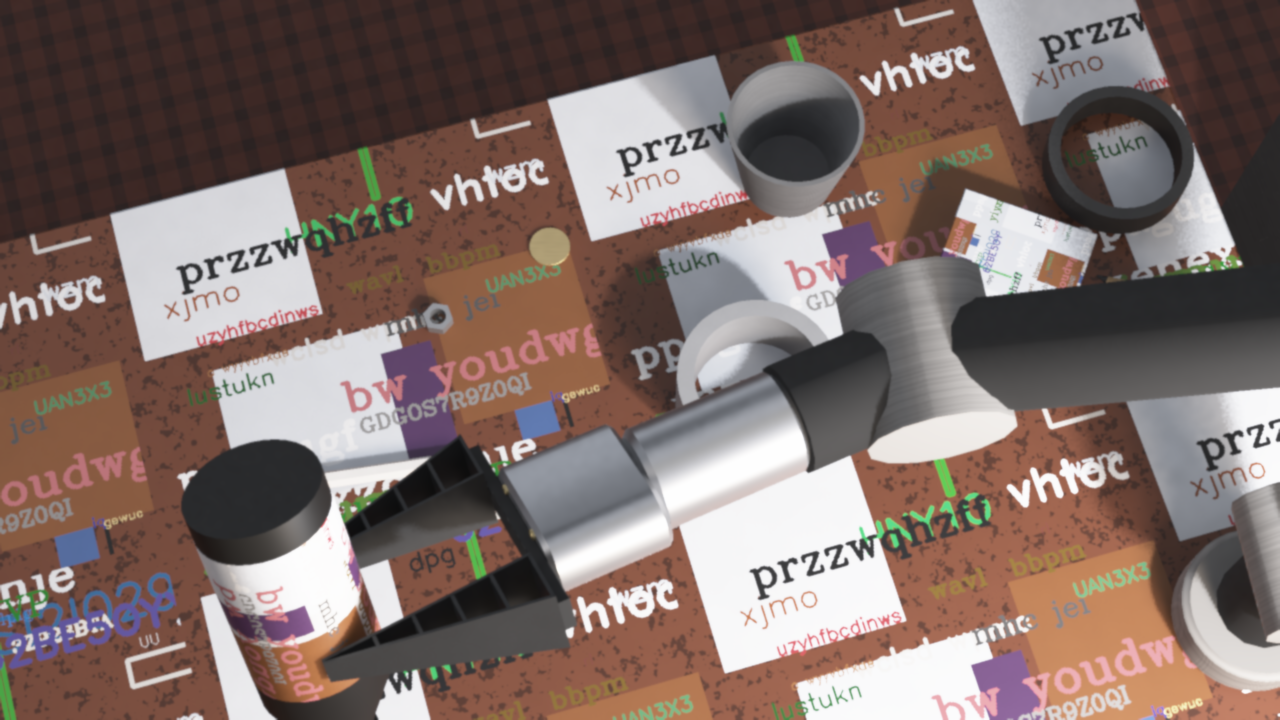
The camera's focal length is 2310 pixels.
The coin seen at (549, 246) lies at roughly 1.44 meters from the camera.
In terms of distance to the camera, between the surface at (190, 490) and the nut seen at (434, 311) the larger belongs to the nut seen at (434, 311).
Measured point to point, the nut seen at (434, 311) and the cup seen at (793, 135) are 0.25 meters apart.
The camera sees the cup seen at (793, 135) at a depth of 1.46 meters.
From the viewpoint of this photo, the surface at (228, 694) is 1.35 meters away.
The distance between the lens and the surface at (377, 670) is 0.97 meters.
